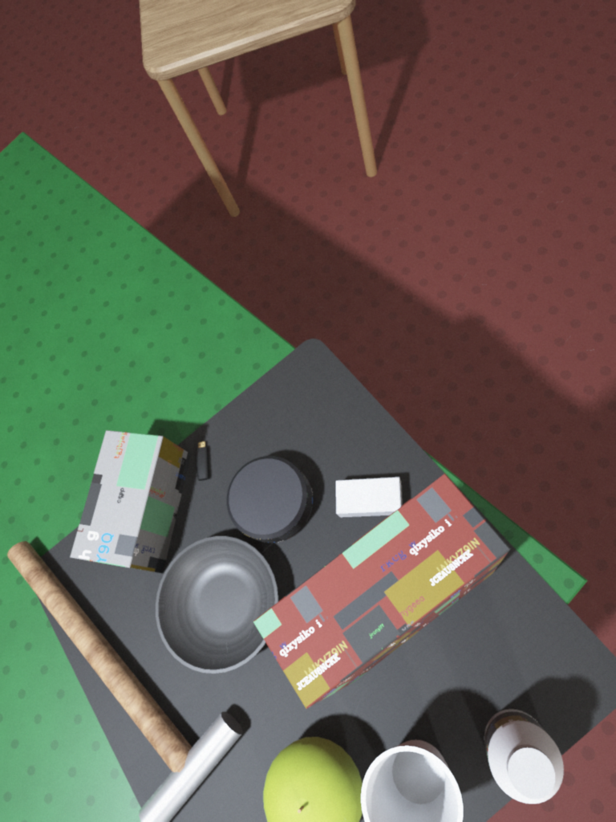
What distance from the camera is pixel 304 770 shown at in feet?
1.51

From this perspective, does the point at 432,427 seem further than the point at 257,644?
Yes

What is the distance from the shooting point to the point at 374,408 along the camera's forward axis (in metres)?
0.63

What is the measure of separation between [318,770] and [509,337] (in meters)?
1.03

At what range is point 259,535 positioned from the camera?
0.57m

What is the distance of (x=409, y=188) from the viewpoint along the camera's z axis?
1.48 metres

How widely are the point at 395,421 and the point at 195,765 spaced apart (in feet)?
1.23

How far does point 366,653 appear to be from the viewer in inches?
14.41

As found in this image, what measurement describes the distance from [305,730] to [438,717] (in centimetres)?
12.1

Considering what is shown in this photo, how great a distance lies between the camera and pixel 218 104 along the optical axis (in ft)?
5.55

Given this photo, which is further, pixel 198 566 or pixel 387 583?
pixel 198 566

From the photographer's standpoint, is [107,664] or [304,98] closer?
[107,664]

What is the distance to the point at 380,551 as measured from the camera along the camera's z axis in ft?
1.26

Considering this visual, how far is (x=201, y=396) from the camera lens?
2.237 feet

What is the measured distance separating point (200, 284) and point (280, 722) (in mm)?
502

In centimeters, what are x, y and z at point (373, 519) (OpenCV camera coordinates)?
(6.6, 10.9, 58.6)

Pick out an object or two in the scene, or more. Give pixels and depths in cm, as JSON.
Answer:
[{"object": "box", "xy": [381, 591], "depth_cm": 37.6}, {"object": "can", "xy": [269, 499], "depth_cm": 58.2}]

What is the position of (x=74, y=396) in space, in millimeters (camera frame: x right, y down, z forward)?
(-289, -18, 724)
